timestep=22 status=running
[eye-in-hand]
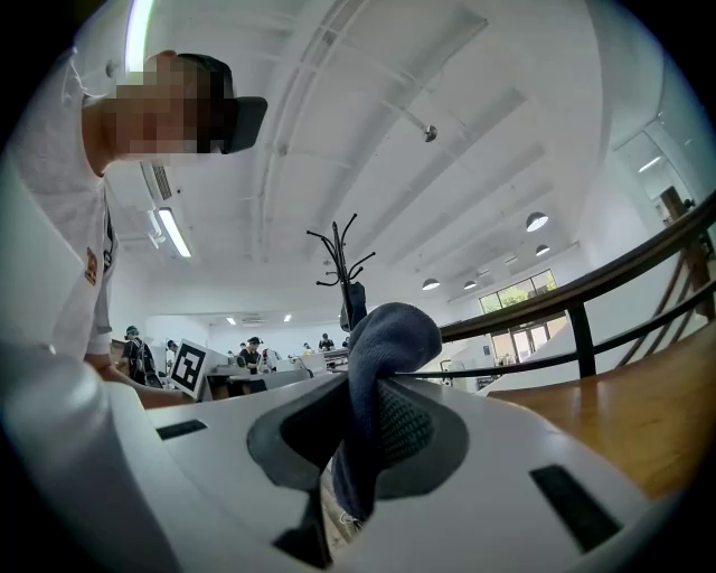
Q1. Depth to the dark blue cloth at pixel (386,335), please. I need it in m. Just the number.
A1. 0.10

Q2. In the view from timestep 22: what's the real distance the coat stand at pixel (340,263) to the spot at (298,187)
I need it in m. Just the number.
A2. 3.11

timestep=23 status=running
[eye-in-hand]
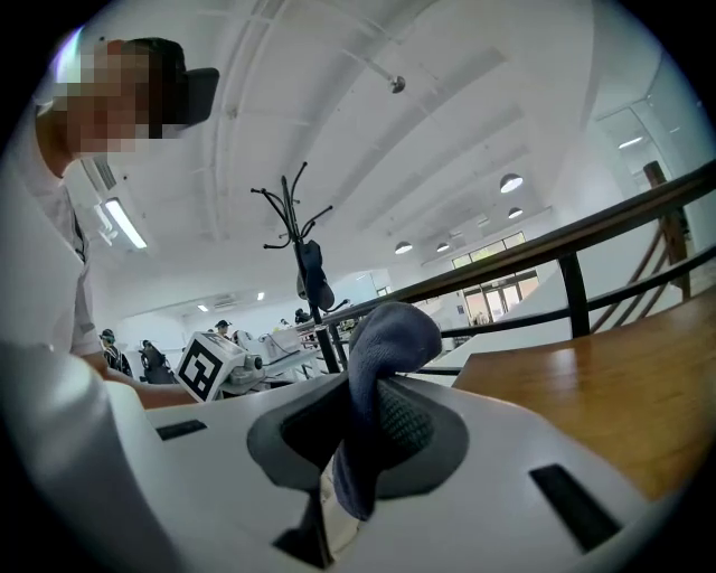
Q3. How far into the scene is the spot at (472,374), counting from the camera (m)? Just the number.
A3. 0.39

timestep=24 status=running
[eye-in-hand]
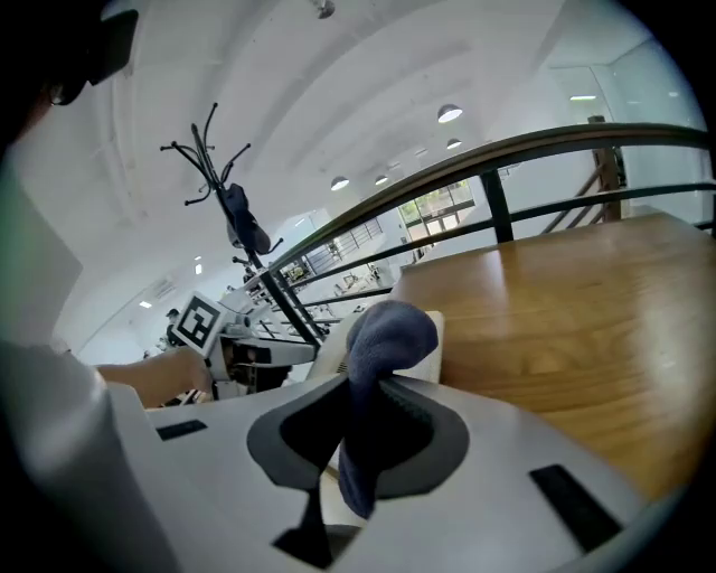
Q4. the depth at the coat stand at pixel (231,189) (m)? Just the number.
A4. 0.52

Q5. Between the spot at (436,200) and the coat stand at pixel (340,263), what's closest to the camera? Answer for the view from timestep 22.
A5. coat stand at pixel (340,263)

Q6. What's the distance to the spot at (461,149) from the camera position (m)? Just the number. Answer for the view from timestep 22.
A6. 2.84

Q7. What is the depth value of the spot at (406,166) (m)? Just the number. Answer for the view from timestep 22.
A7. 3.25

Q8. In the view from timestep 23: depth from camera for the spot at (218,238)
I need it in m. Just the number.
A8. 3.81

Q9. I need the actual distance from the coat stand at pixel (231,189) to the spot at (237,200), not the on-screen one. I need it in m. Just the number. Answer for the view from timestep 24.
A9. 0.08

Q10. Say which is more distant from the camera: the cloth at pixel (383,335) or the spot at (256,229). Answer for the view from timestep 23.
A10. spot at (256,229)

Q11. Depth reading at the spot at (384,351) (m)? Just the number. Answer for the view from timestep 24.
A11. 0.10

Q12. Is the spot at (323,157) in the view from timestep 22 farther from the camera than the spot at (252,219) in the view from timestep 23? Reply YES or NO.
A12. NO

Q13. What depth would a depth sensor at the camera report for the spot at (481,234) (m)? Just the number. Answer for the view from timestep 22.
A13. 5.02

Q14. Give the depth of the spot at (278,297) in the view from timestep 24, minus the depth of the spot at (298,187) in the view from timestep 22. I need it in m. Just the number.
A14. -2.49

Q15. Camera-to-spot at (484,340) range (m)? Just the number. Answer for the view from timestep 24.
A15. 0.21

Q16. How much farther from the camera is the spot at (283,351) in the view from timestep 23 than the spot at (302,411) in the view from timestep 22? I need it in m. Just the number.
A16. 1.61

